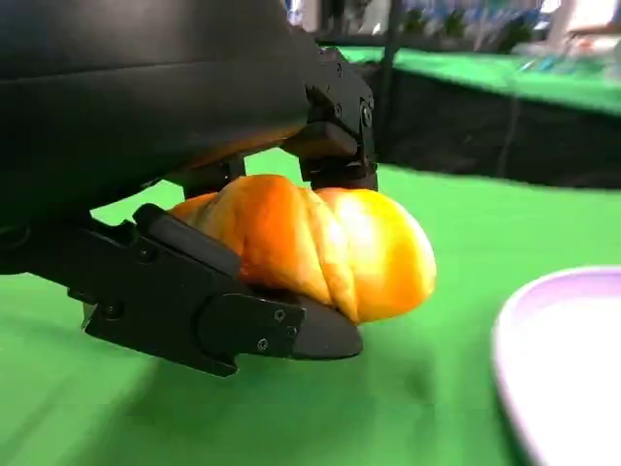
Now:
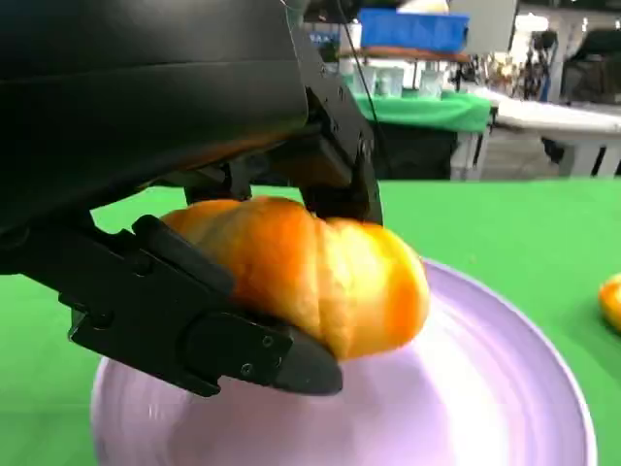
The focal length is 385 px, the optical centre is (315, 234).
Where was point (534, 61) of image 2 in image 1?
out of view
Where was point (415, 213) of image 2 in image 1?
out of view
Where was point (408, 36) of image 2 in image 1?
out of view
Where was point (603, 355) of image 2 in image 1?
out of view
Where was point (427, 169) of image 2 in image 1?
out of view
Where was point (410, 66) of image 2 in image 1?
out of view
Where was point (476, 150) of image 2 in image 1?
out of view
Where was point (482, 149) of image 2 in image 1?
out of view
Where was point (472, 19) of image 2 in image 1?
out of view
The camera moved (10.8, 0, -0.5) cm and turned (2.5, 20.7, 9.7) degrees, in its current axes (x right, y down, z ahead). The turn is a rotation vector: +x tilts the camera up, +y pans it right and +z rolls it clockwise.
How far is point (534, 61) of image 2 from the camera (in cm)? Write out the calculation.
Match in image 1: out of view, so can't triangulate
Depth ≈ 291.6 cm
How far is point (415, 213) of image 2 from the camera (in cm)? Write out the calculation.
Match in image 1: out of view, so can't triangulate
Depth ≈ 42.8 cm
